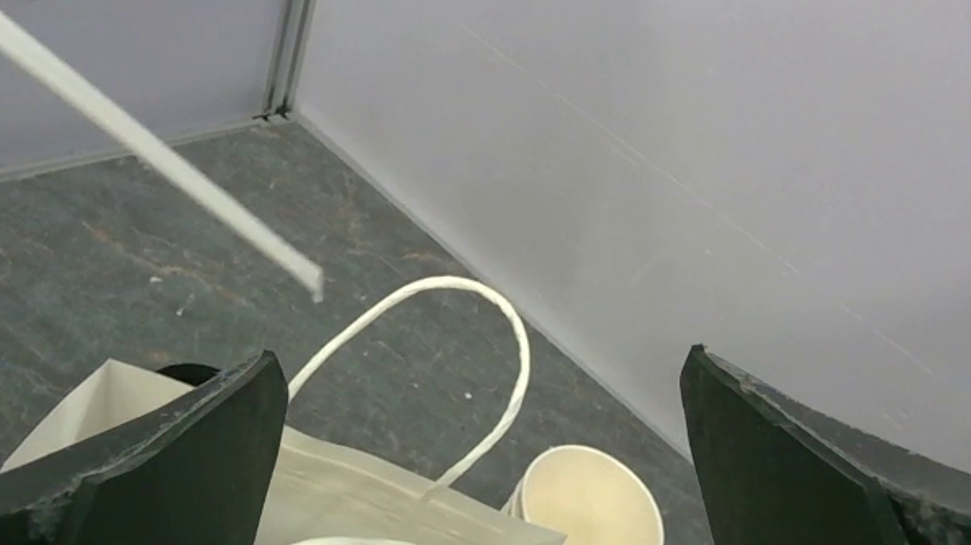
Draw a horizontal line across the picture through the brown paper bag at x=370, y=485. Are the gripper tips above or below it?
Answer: Above
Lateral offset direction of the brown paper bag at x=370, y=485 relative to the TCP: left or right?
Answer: Left
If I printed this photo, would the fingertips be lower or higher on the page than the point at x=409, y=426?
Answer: Higher
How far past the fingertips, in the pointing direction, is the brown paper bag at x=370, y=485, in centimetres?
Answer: 5 centimetres
